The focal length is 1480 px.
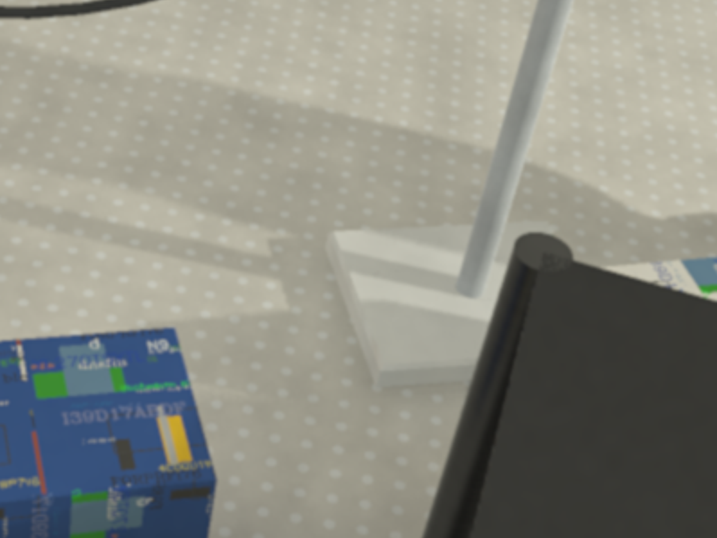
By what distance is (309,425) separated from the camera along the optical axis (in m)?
0.674

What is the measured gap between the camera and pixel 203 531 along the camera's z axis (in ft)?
1.500

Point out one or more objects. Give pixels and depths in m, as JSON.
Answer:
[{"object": "box", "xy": [35, 493], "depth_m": 0.425}]

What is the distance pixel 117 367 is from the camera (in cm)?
46.8

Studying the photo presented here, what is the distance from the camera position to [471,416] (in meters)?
0.546

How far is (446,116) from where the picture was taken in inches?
34.55

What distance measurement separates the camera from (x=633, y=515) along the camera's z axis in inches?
16.55

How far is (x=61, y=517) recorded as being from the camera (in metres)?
0.433
